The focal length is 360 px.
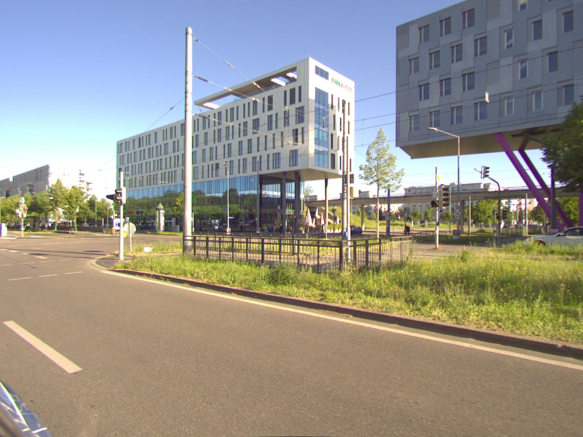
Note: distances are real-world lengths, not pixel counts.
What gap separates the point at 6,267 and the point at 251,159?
57.2 meters

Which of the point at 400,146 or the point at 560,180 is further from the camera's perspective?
the point at 400,146

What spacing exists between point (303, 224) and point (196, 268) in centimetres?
6769

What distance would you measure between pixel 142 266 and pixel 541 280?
33.3ft

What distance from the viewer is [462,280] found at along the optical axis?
6995mm

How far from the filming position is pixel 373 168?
23.4 meters

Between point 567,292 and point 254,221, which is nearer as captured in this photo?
point 567,292

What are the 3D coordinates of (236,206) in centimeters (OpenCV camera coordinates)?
(-1078, -237, 7148)

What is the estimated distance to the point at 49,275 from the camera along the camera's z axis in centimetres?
1107

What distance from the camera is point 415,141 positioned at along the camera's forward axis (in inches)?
1866

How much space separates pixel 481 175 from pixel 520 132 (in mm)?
19635

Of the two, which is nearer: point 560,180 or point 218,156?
point 560,180

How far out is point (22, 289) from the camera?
8.41 meters

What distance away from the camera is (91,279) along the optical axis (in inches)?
384

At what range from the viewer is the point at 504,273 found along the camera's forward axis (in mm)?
7144

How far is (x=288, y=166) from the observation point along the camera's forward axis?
62.4m

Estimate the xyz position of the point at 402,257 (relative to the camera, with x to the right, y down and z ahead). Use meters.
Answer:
(3.53, 1.20, 11.46)

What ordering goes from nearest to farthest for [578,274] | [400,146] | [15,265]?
[578,274] → [15,265] → [400,146]

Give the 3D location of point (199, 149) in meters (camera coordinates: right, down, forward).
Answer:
(-20.08, -14.70, 80.06)

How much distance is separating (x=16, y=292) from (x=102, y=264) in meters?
5.08

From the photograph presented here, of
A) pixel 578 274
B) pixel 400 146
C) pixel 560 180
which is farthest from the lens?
pixel 400 146

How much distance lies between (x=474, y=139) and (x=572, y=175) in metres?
19.3

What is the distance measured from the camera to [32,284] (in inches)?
365
